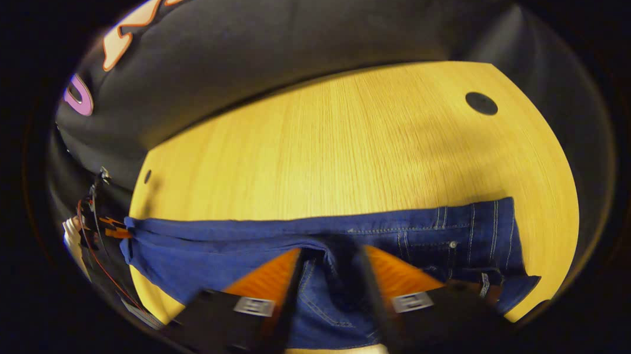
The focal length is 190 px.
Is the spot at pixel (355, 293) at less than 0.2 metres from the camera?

yes

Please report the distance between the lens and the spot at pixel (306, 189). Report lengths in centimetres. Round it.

23 centimetres

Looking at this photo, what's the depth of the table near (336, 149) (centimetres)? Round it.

24 centimetres

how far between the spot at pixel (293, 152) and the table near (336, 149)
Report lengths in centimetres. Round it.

6 centimetres

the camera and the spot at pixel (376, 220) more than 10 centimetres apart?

yes

